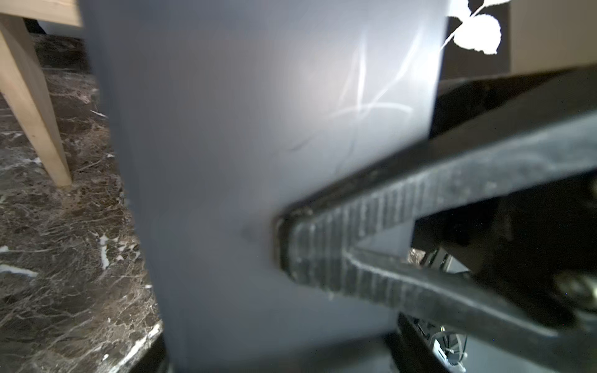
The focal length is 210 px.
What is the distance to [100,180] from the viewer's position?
288 mm

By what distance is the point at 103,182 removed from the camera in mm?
288

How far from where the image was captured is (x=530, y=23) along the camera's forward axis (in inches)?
18.35

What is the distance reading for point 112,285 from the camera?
24.1cm

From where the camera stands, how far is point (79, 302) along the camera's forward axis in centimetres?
22.2

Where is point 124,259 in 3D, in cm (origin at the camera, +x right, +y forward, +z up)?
(-20.7, 25.8, -9.0)

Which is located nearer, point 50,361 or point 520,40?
point 50,361

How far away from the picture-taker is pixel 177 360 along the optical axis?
6.0 centimetres

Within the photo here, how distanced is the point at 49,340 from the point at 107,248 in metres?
0.09

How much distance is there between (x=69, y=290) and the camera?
0.22 m

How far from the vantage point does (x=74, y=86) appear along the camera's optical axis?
336 millimetres

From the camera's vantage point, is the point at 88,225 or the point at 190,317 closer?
the point at 190,317

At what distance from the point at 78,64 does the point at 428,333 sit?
557 mm

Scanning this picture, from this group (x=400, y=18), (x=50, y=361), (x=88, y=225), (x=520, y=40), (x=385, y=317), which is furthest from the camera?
(x=520, y=40)

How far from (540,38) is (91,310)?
0.91 meters

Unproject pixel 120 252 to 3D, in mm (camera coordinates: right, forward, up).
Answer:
(-214, 259, -83)

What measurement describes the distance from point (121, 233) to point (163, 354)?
273 millimetres
